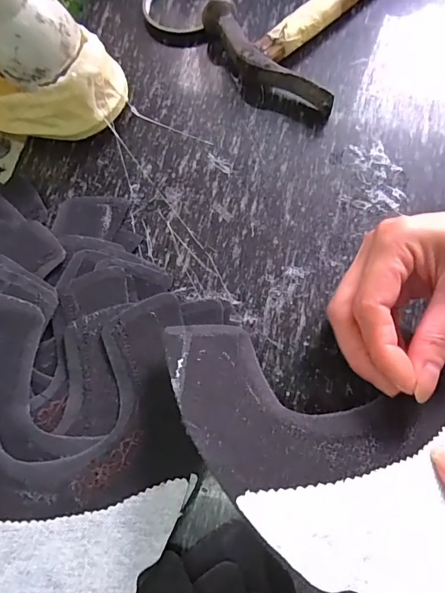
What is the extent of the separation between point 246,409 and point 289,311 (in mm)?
102

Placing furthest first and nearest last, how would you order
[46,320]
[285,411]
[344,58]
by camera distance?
[344,58] → [46,320] → [285,411]

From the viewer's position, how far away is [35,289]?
287 mm

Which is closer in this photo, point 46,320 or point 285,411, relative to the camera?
point 285,411

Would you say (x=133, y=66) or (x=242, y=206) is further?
(x=133, y=66)

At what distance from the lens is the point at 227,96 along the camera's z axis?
1.202ft

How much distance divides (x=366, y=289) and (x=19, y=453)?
0.219 metres

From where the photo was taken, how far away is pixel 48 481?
250 mm

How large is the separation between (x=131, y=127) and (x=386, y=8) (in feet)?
0.884

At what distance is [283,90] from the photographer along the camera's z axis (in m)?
0.357

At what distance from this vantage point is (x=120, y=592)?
238 mm

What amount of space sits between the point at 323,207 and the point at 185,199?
110mm

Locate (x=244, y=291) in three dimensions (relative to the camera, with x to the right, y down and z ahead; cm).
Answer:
(1.7, -0.4, 30.5)

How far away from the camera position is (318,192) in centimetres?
32.6

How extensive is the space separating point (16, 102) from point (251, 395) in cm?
29.5

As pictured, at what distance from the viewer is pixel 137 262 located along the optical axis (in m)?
0.312

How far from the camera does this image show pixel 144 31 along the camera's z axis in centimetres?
40.0

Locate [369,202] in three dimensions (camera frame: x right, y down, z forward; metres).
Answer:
(0.116, -0.074, 0.319)

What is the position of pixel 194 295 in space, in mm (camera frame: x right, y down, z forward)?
(-20, -1, 308)

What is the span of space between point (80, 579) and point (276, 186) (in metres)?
0.291

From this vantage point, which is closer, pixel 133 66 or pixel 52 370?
pixel 52 370

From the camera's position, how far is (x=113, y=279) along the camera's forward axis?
11.59 inches

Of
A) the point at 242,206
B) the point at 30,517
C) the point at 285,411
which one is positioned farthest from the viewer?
the point at 242,206
